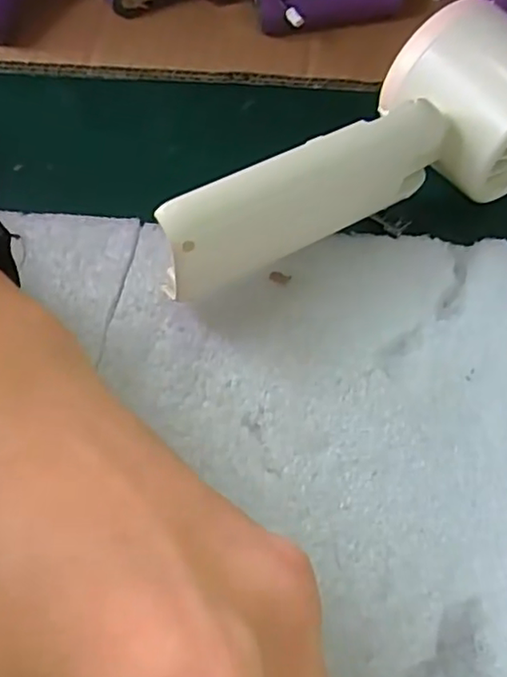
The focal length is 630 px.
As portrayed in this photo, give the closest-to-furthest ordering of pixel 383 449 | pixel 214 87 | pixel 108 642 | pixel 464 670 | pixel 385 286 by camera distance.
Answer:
1. pixel 108 642
2. pixel 464 670
3. pixel 383 449
4. pixel 385 286
5. pixel 214 87

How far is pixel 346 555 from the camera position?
182 millimetres

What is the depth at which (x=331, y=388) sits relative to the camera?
20.3 cm

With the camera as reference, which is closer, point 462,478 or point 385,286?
point 462,478

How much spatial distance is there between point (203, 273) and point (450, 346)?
8.5 centimetres

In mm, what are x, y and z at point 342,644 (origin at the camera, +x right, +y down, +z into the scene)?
(24, 81, 172)

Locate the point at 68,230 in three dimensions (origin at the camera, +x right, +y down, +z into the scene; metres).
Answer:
(-0.070, -0.041, 0.235)

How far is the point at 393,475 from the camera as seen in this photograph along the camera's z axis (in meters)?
0.191

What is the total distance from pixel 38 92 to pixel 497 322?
234 millimetres

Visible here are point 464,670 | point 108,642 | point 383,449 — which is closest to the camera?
point 108,642

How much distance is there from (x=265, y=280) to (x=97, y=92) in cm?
14.4

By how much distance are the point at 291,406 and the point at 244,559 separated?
0.279ft

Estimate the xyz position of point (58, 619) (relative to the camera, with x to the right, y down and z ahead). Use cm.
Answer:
(-3.3, 4.7, 10.7)

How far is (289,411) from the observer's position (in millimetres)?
201

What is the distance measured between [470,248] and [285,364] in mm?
83

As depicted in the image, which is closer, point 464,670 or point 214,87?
point 464,670

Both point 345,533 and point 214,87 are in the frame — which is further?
point 214,87

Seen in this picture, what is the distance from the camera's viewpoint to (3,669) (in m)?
0.109

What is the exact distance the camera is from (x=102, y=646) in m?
0.103

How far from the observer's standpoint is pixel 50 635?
10.7 centimetres

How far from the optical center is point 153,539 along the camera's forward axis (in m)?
0.116

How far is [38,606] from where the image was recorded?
0.109 metres

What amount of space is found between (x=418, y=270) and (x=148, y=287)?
96 millimetres
